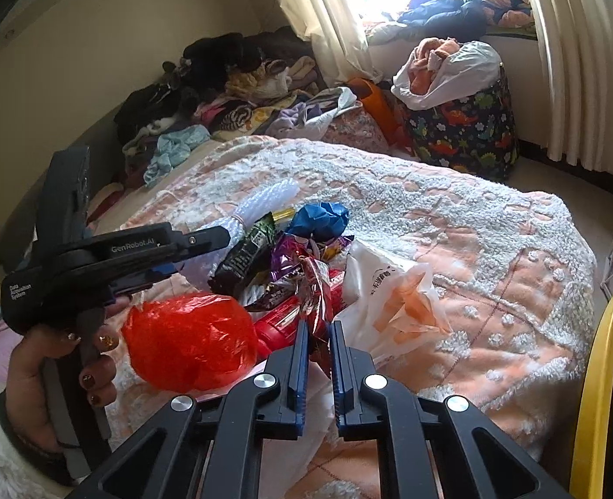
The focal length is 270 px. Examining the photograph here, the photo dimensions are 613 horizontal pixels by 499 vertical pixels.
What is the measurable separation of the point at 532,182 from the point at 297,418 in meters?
1.297

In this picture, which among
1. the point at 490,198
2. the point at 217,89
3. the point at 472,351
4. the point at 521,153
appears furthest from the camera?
the point at 217,89

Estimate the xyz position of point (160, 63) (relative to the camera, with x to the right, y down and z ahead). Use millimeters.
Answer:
(-1211, -1533, 1539)

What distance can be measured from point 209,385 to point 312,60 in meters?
1.865

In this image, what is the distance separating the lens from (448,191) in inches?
9.63

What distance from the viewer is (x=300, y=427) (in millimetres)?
64

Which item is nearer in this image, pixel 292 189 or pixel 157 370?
pixel 157 370

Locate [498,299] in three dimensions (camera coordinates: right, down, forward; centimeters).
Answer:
(13.3, 3.4, 14.9)

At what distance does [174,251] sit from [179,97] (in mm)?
1654

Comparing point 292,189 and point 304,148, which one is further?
point 304,148

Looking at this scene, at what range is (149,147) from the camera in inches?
47.83

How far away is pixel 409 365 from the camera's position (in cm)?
14.4

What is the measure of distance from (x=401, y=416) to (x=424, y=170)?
0.298 meters

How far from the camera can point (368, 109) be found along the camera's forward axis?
129.1 centimetres

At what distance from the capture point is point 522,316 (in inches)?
5.22

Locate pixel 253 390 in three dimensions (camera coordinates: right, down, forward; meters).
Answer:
(-0.017, 0.043, 0.072)

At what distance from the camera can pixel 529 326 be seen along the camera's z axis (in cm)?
12.6

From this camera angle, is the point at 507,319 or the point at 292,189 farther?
the point at 292,189

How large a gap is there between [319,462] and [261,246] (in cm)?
15.9

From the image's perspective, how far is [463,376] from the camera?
0.411 ft

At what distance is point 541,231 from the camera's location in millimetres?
167

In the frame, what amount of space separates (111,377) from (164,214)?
0.483m

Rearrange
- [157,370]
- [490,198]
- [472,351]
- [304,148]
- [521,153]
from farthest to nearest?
[521,153], [304,148], [490,198], [472,351], [157,370]
